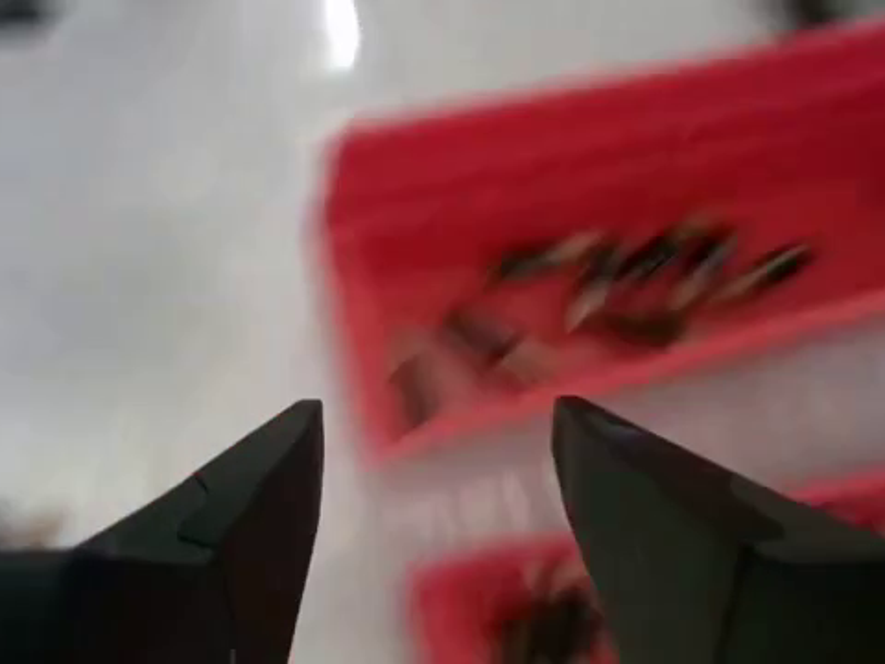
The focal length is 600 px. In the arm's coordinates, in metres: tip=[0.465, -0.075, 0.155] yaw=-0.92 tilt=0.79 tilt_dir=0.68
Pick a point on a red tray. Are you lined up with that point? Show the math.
Red tray: pixel (802, 137)
Spot straight below the gripper: (416, 525)
Gap right in the picture ≈ 0.166 m
Gap up in the picture ≈ 0.150 m
Picture right, in the arm's axes = (cos(yaw), sin(yaw)) = (cos(-0.92), sin(-0.92)) = (0.606, -0.796)
Picture up, in the arm's axes = (-sin(yaw), cos(yaw)) = (0.796, 0.606)
Move = gap right × picture right + gap up × picture up = 0.166 × (0.606, -0.796) + 0.150 × (0.796, 0.606) = (0.220, -0.041) m
New position = tip + move = (0.465, -0.075) + (0.220, -0.041) = (0.685, -0.116) m
Length of the move = √(0.220² + (-0.041)²) = 0.224 m
Lined up (within 0.02 m)? 0.224 ≥ 0.02, so no
